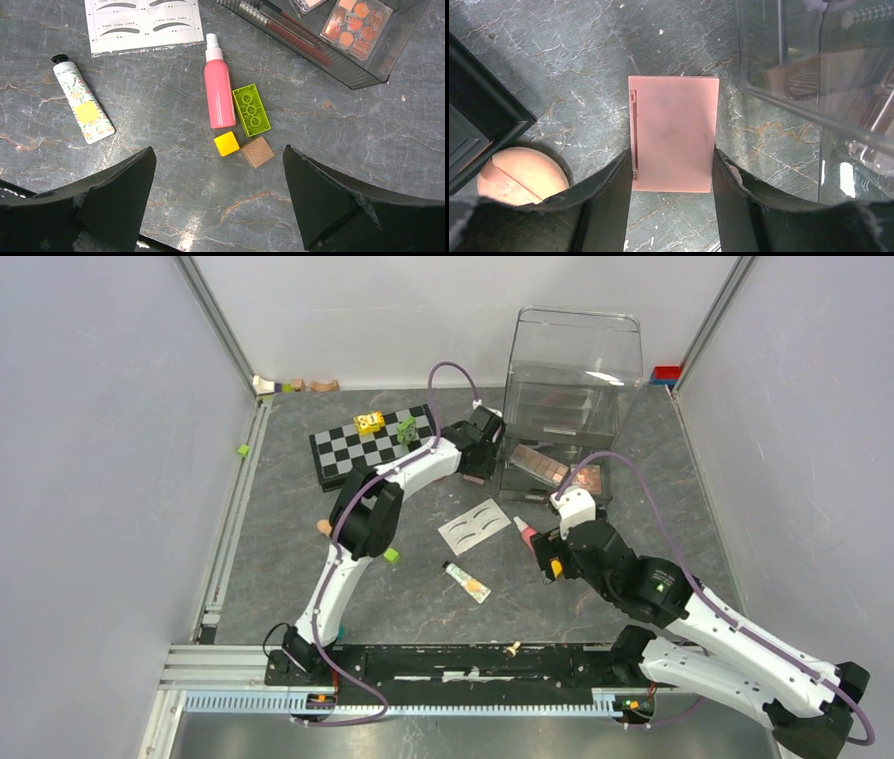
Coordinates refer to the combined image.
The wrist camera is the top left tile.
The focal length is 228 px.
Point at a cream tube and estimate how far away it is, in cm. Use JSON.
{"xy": [84, 107], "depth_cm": 28.4}
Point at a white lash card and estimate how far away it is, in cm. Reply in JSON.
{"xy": [144, 23], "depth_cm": 31.1}
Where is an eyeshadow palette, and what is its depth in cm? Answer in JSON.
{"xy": [357, 23], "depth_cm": 27.8}
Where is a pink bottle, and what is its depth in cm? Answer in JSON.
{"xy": [218, 91], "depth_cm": 28.5}
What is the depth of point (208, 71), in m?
0.290
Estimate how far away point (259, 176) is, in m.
0.314
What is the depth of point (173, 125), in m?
0.307
